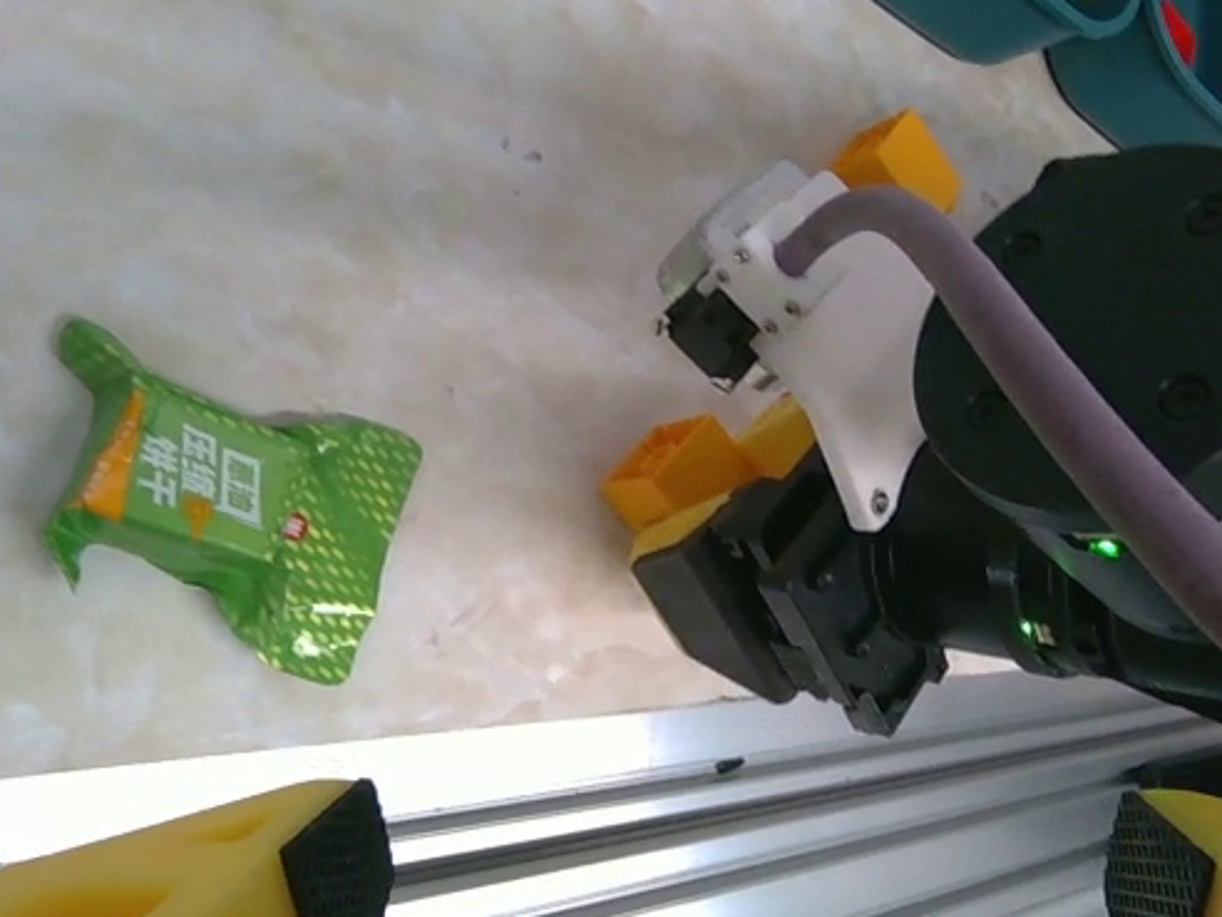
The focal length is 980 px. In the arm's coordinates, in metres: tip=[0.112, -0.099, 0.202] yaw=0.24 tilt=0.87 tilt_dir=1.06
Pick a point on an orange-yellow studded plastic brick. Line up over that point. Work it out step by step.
Orange-yellow studded plastic brick: pixel (897, 150)
Spot straight below the gripper: (258, 688)
Offset right in the image ≈ 0.201 m
Offset up in the image ≈ 0.193 m
Image right, in the arm's axes = (cos(yaw), sin(yaw)) = (cos(0.24), sin(0.24)) = (0.971, 0.238)
Image up, in the arm's axes = (-sin(yaw), cos(yaw)) = (-0.238, 0.971)
Move = offset right × image right + offset up × image up = 0.201 × (0.971, 0.238) + 0.193 × (-0.238, 0.971) = (0.149, 0.235) m
Target = tip + move = (0.112, -0.099) + (0.149, 0.235) = (0.261, 0.136) m
Length of the move = √(0.149² + 0.235²) = 0.278 m
Lined up to begin with (within 0.02 m)? 0.278 ≥ 0.02, so no
